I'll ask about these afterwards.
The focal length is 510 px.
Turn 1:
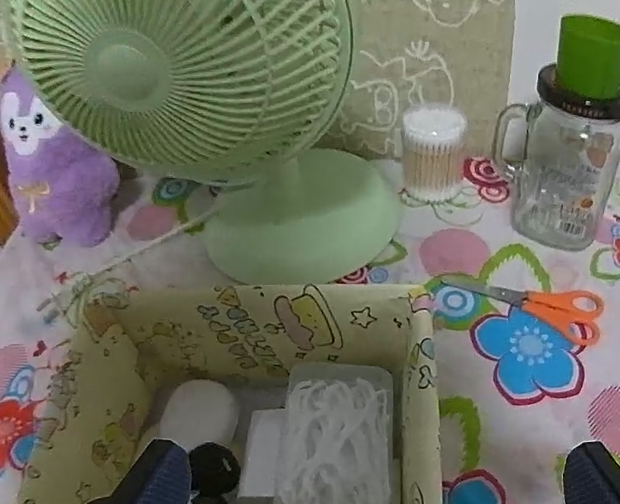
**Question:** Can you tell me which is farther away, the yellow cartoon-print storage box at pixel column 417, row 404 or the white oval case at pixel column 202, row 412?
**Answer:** The white oval case

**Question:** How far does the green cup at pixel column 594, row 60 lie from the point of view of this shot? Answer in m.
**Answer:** ~0.279 meters

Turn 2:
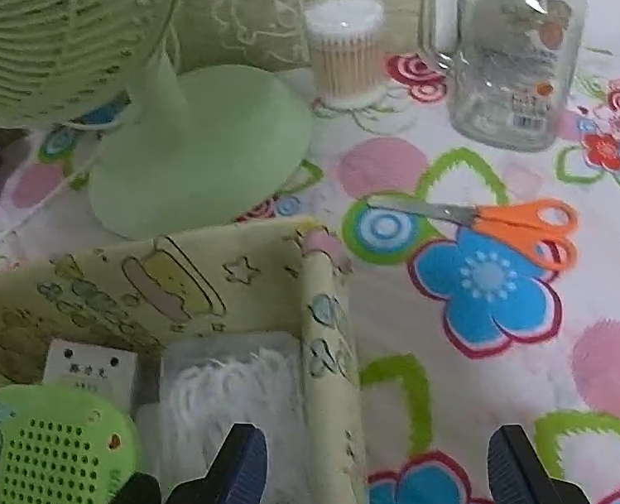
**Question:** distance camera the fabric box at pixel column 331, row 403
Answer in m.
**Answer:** ~0.139 meters

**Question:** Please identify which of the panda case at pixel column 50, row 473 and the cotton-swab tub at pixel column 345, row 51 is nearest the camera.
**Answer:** The panda case

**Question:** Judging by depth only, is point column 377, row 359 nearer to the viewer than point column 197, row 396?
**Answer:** Nope

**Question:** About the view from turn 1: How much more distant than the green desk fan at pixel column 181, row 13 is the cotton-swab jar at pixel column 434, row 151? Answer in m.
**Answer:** ~0.203 meters

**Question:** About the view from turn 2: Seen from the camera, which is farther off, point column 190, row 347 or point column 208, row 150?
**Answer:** Point column 208, row 150

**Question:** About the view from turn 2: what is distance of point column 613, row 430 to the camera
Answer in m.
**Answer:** ~0.199 meters

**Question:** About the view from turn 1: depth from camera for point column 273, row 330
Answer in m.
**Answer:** ~0.283 meters

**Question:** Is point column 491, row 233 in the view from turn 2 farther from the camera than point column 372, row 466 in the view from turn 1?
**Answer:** Yep

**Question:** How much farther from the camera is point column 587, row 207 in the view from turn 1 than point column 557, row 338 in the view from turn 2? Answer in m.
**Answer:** 0.107 meters

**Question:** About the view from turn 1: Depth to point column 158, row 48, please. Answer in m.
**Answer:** ~0.223 meters

